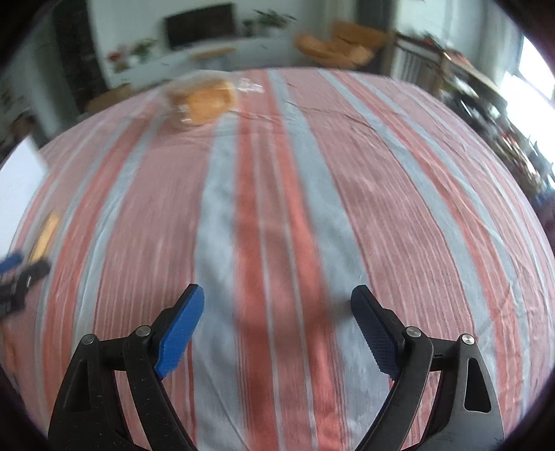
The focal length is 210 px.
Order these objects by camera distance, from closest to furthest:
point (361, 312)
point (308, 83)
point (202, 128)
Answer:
1. point (361, 312)
2. point (202, 128)
3. point (308, 83)

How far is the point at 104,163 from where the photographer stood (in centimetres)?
20.7

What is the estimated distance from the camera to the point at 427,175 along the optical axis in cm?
17.7

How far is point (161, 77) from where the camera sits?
1.887m

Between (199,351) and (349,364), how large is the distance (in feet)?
0.270

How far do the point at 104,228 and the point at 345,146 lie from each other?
245 mm

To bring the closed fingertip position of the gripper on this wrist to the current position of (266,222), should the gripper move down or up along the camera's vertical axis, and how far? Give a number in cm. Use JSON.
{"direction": "up", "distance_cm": 4.1}

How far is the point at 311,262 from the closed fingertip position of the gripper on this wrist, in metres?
0.027

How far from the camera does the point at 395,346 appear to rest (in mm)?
62

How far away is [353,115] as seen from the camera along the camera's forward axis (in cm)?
24.1

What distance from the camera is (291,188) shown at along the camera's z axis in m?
0.165

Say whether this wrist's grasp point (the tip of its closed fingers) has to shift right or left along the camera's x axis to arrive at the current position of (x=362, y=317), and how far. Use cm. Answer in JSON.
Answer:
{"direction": "right", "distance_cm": 4.3}

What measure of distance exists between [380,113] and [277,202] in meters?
0.234

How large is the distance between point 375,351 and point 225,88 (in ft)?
0.917

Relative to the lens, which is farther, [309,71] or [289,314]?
[309,71]

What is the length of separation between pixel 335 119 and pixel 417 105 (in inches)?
9.52

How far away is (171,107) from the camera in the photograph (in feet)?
0.662

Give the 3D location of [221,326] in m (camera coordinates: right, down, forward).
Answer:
(-0.029, 0.054, 0.108)

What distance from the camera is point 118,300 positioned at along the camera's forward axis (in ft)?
0.373

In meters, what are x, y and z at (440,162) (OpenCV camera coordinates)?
(0.200, -0.081, 0.192)

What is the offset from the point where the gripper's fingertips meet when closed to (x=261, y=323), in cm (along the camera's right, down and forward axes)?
(-0.8, 1.5, -2.0)

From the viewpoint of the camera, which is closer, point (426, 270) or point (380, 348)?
point (380, 348)

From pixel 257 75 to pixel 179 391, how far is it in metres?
0.478

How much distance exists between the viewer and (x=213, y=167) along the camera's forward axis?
182 mm

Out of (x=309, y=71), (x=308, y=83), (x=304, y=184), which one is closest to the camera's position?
(x=304, y=184)

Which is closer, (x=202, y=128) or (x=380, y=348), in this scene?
(x=380, y=348)

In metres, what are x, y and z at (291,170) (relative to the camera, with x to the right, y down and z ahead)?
(0.014, -0.051, 0.177)
